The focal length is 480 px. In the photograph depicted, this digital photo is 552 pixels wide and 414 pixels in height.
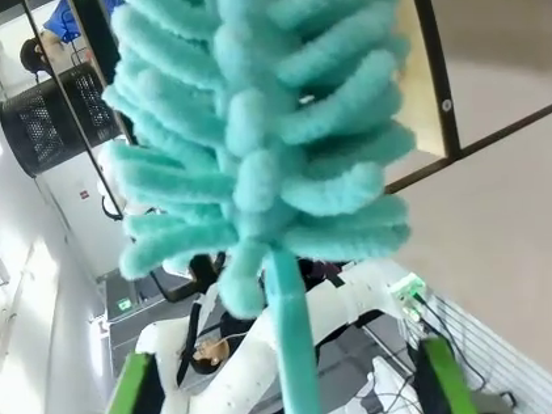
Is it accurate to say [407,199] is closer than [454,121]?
No

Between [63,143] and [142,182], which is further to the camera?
[63,143]

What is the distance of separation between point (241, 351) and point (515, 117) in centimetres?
78.8

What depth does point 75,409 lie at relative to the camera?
3349mm

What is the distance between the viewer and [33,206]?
477.0 centimetres

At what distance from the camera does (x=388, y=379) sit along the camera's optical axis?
126.0cm

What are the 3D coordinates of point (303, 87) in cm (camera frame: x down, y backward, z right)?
(-2.9, -11.3, 0.7)

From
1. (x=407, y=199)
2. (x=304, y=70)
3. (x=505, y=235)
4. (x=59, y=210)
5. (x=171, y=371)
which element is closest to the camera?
(x=304, y=70)

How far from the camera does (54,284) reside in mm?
4365

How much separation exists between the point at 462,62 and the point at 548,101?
0.380 feet

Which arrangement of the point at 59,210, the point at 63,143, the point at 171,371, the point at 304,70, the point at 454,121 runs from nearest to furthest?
the point at 304,70, the point at 454,121, the point at 63,143, the point at 171,371, the point at 59,210

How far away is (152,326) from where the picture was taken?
3.535 feet

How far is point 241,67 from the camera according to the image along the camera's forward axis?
0.354ft

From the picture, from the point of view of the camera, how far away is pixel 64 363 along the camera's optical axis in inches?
144.28

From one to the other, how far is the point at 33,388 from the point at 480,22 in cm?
339.4

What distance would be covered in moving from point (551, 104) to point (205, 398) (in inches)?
34.67

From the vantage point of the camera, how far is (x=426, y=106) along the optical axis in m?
0.292

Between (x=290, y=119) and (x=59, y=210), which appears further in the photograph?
(x=59, y=210)

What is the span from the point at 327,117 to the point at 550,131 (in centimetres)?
36.9

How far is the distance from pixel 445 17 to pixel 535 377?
0.686m

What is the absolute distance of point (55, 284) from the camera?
4.413 meters

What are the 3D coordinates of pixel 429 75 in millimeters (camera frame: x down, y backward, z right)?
(-82, -276, 96)

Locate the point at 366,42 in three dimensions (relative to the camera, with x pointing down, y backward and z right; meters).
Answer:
(-0.040, -0.108, 0.022)
